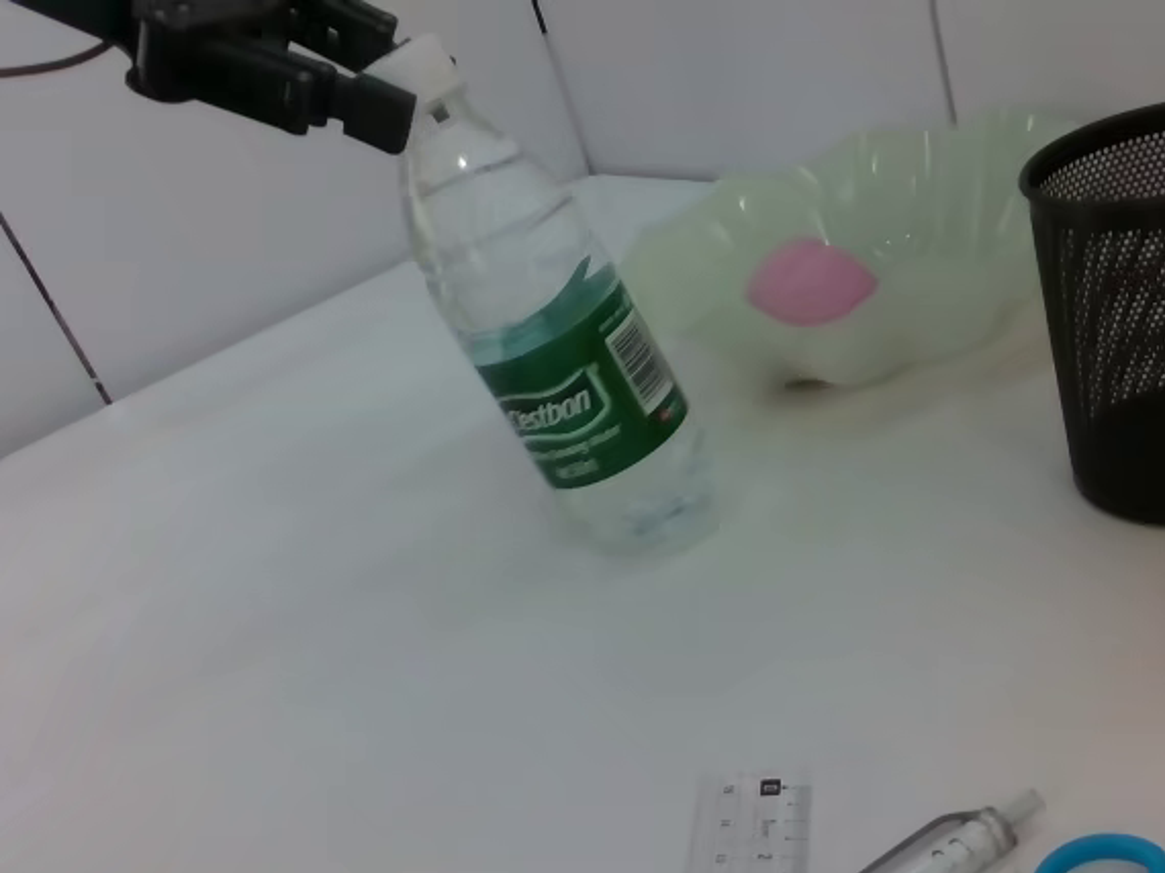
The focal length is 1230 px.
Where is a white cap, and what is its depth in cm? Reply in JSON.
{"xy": [420, 66], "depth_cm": 37.9}
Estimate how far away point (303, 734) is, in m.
0.420
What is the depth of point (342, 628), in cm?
47.5
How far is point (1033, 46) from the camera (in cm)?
58.8
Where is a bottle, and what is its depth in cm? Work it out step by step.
Location: (528, 291)
Edges: (386, 58), (681, 541)
Size in pixels = sqrt((681 - 386)**2 + (541 - 58)**2) = 566 px
True size ~ 19.3 cm
Depth = focal length * true size / size in pixels = 1230 * 19.3 / 566 = 41.9 cm
